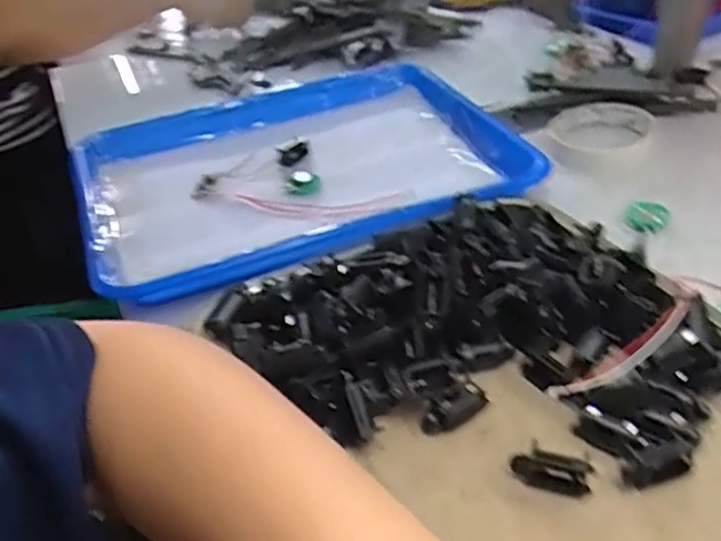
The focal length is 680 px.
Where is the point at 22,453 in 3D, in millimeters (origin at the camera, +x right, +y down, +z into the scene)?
(-107, 58, 216)

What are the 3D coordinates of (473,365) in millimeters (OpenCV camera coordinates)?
(61, 51, 367)

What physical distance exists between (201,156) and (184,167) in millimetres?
24

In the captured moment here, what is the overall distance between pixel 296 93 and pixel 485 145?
0.187 meters

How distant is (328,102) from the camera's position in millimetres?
633

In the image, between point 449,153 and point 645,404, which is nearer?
point 645,404

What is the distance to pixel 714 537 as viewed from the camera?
0.288 metres

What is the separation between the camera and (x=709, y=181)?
493mm

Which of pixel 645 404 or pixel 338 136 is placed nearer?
pixel 645 404

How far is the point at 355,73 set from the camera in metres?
0.654

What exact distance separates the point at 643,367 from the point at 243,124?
1.316ft

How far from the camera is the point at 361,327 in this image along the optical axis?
366 millimetres

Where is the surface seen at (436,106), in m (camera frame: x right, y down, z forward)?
(0.066, -0.143, 0.593)

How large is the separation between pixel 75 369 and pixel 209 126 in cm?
38.6

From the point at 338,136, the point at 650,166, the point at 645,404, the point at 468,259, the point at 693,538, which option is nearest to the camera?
the point at 693,538

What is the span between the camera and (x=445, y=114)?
586 millimetres

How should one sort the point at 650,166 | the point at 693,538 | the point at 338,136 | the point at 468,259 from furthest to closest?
the point at 338,136 → the point at 650,166 → the point at 468,259 → the point at 693,538

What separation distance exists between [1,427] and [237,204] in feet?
1.006

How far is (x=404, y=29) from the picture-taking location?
71.8 cm

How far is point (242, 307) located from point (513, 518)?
7.43 inches

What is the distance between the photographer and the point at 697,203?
0.476 m

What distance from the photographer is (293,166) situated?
0.542 meters

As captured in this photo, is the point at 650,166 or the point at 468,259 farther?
the point at 650,166
